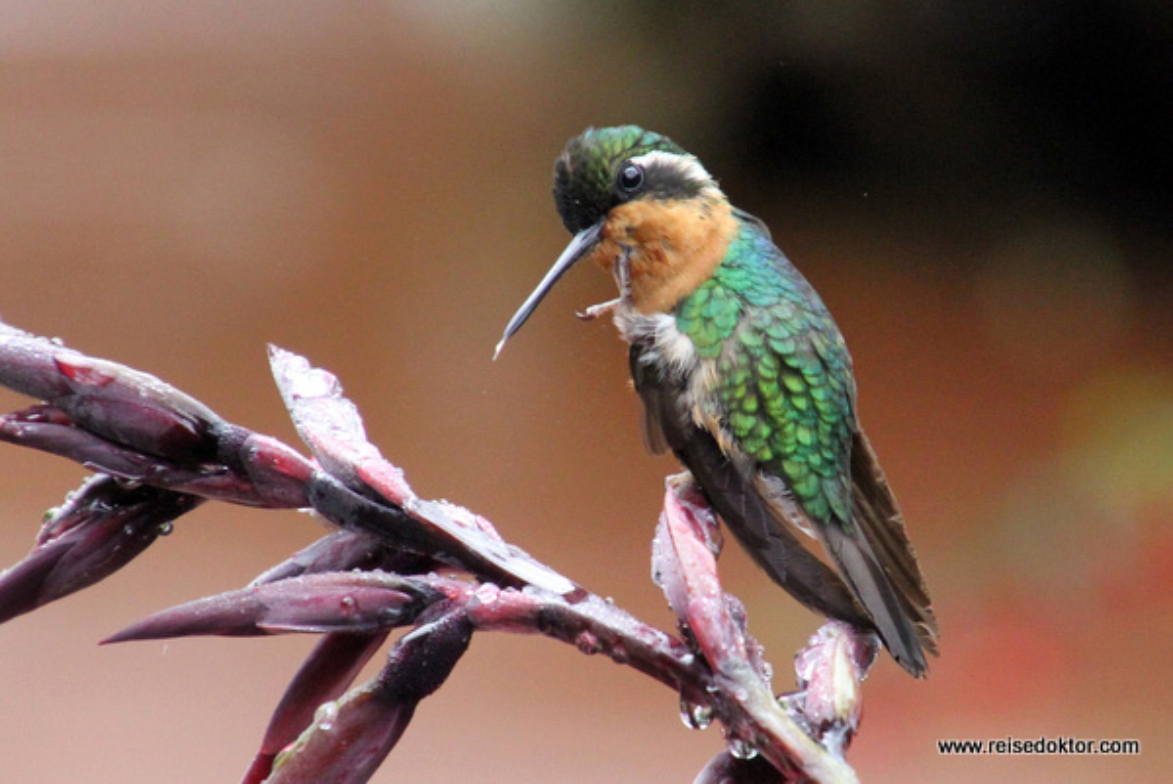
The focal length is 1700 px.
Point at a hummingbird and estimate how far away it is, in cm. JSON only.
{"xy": [741, 380], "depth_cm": 21.8}
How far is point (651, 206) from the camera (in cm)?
22.4
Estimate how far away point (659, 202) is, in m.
0.23
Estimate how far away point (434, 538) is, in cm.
15.7
